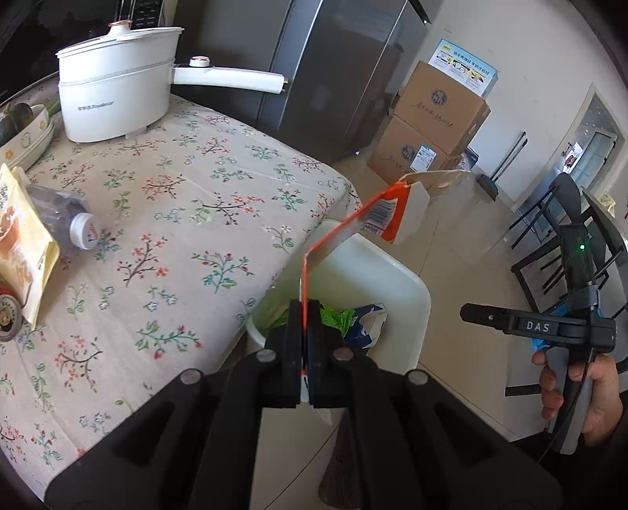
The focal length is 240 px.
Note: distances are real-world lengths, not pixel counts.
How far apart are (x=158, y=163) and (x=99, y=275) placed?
177 mm

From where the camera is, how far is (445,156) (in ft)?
2.670

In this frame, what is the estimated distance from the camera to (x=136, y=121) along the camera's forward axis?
27.3cm

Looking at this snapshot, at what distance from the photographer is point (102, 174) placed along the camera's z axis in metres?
0.225

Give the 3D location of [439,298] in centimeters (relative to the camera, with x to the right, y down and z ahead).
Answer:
(46.1, 17.6, 71.8)

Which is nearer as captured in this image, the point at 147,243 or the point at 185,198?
the point at 147,243

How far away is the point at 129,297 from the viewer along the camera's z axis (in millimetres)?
160

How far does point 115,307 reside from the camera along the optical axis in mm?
150

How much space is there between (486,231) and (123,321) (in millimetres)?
1737

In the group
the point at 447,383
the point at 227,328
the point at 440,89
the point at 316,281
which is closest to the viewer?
the point at 227,328

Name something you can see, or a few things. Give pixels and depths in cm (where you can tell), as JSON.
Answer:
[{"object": "floral table", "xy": [188, 220], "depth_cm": 22.8}, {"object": "can", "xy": [6, 318]}, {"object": "white trash bin", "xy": [397, 275], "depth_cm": 36.4}, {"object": "yellow snack bag", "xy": [20, 243]}, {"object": "plastic bottle", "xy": [63, 220]}, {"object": "white pot", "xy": [114, 98]}]

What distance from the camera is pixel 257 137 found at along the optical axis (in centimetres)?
37.0

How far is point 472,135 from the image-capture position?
799mm

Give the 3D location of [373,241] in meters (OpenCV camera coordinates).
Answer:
(0.229, -0.019, 0.773)

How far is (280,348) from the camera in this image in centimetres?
8.6

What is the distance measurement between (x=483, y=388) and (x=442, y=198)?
1054 mm

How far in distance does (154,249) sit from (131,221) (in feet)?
0.163

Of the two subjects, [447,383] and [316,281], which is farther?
[447,383]
